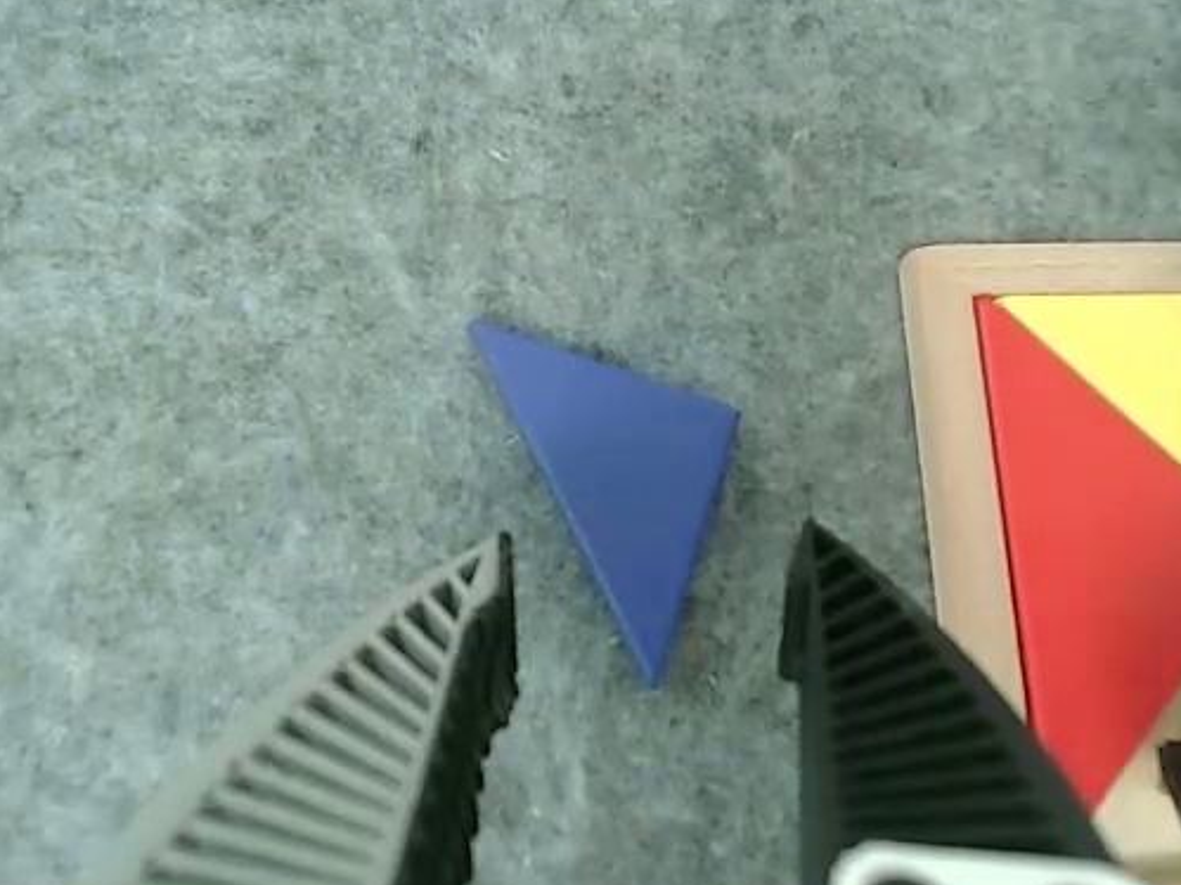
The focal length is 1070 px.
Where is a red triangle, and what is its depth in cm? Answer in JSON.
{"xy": [1082, 545], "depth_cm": 18.5}
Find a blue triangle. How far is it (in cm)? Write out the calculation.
Position in the image: (611, 479)
Opposite edges: (560, 506), (739, 414)
Span in pixels = √((739 - 560)² + (506 - 414)²) = 201 px
Actual span ≈ 3.4 cm
Distance = focal length × actual span / span in pixels = 1070 × 3.4 / 201 = 18.1 cm
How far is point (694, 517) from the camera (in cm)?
17.4
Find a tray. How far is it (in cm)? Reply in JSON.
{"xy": [936, 403], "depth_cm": 19.0}
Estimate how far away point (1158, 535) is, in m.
0.187
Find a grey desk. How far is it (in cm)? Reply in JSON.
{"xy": [159, 93], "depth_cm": 18.9}
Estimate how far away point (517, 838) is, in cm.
16.9
